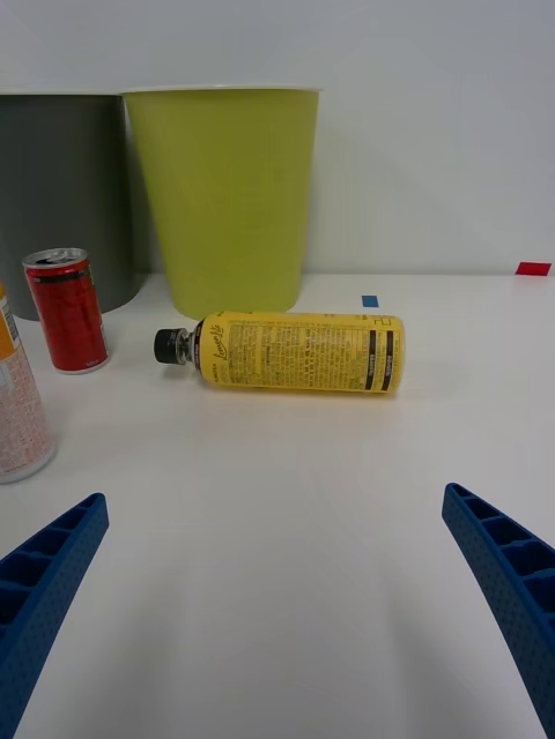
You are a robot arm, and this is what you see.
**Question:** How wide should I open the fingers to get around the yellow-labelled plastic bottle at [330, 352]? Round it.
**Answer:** Somewhere near 6 centimetres.

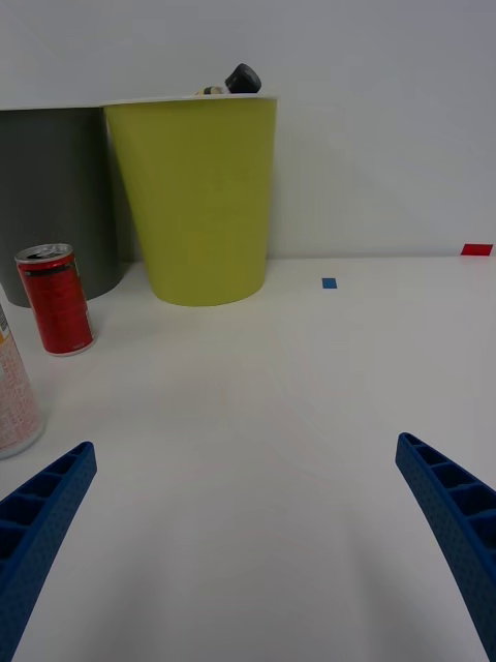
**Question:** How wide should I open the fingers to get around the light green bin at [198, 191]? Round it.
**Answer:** Somewhere near 17 centimetres.

